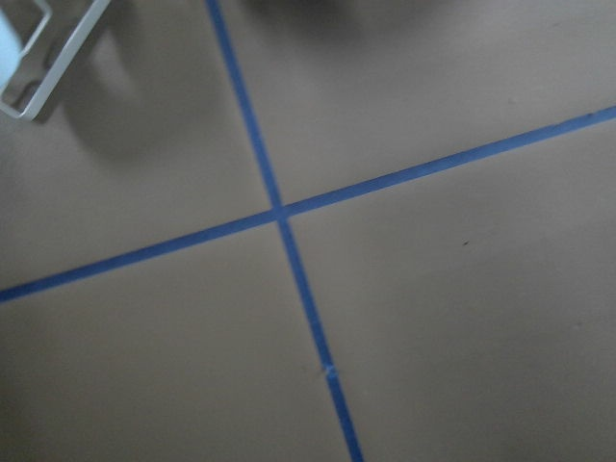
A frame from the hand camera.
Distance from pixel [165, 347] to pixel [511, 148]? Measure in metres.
Measured point to point, pixel [511, 148] and pixel [165, 347] are 0.320 m apart.

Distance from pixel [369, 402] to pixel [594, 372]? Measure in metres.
Measured point to point, pixel [594, 372] and pixel [369, 402] are 0.187 m apart.

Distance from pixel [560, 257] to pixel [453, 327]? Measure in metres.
Measured point to point, pixel [453, 327] and pixel [560, 257] are 0.104 m apart.

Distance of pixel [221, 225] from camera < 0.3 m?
No.

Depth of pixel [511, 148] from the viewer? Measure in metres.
Seen from the camera, pixel [511, 148] lies at a depth of 0.359 m.

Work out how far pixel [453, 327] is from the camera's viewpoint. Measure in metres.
The scene depth at pixel [453, 327] is 0.363 m.

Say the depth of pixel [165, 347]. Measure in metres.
The distance between the lens and pixel [165, 347] is 0.358 m.

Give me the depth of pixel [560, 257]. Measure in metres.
The distance from the camera to pixel [560, 257] is 0.363 m.

